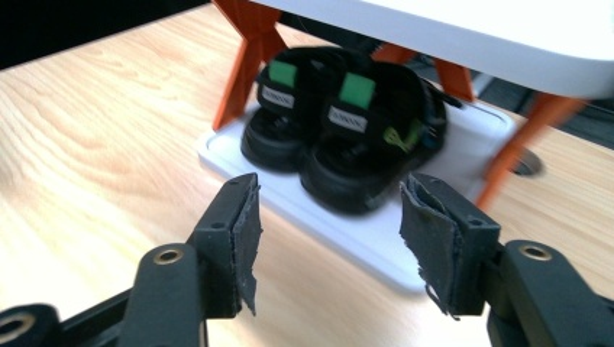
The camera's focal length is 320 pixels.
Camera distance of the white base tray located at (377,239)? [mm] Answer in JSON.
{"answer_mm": 237}

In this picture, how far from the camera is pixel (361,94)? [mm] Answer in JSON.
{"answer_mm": 225}

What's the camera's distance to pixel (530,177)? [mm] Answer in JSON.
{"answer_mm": 305}

